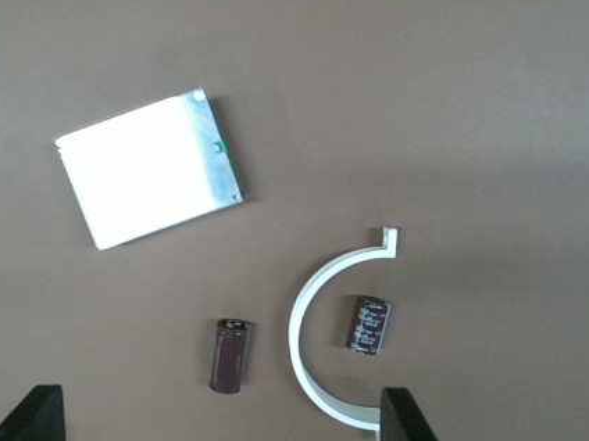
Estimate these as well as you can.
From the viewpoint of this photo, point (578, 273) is 510 millimeters away.
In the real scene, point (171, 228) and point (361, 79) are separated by 215 millimeters, point to point.
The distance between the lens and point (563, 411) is 526 millimeters.
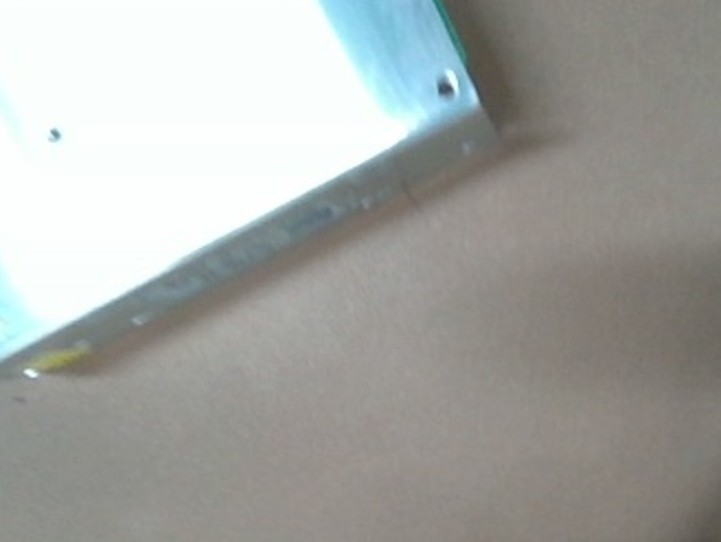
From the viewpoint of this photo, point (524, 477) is 194 millimeters away.
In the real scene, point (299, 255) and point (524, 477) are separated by 75 millimeters, point to point.
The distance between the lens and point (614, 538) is 188 millimeters.
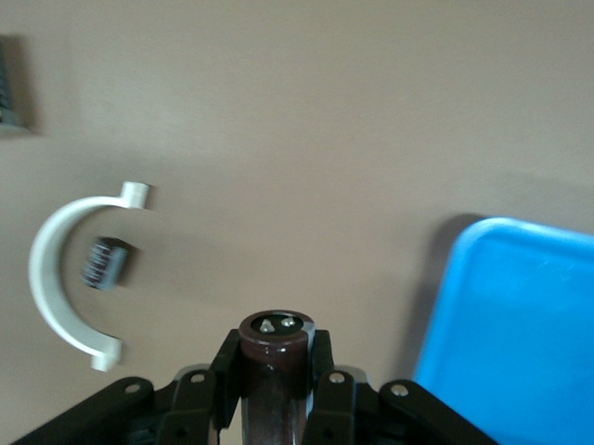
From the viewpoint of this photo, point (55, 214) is 374 millimeters away.
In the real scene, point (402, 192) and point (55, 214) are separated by 357 millimeters, point to point.
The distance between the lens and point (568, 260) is 333 millimeters.
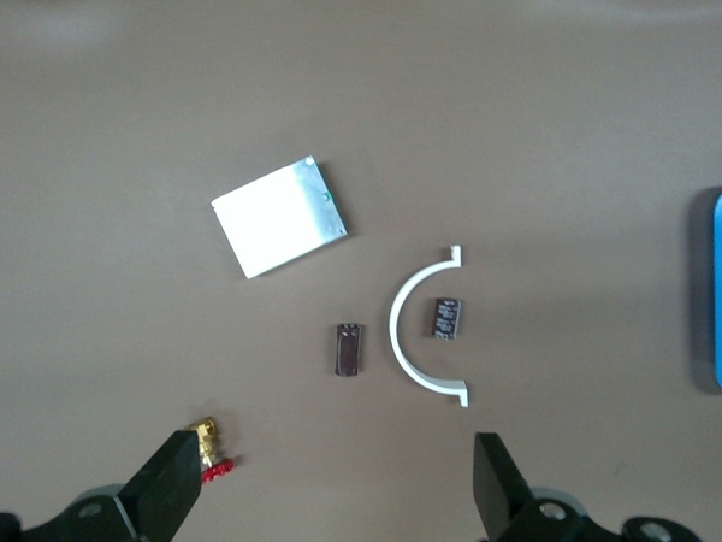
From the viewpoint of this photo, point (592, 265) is 581 millimeters away.
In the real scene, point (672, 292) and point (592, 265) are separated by 108 millimeters, point to point.
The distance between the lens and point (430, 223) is 581 millimeters.
